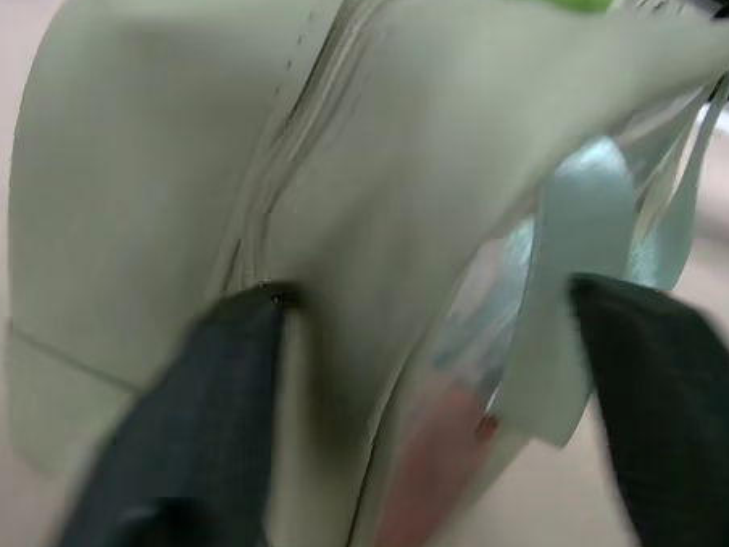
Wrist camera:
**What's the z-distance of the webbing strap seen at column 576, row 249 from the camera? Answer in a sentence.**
Measured from the camera, the webbing strap seen at column 576, row 249 is 107 mm away.

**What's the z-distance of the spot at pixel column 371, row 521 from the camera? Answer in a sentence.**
Measured from the camera, the spot at pixel column 371, row 521 is 101 mm away.

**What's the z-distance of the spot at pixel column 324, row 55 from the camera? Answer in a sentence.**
Measured from the camera, the spot at pixel column 324, row 55 is 99 mm away.

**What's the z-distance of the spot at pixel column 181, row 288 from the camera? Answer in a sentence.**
Measured from the camera, the spot at pixel column 181, row 288 is 111 mm away.

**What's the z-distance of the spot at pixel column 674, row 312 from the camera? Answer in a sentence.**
Measured from the camera, the spot at pixel column 674, row 312 is 81 mm away.

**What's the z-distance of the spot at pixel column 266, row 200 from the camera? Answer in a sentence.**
Measured from the camera, the spot at pixel column 266, row 200 is 102 mm away.

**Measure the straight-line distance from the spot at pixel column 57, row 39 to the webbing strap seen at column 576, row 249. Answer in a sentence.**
Between the spot at pixel column 57, row 39 and the webbing strap seen at column 576, row 249, the distance is 98 mm.

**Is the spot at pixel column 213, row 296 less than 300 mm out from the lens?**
yes

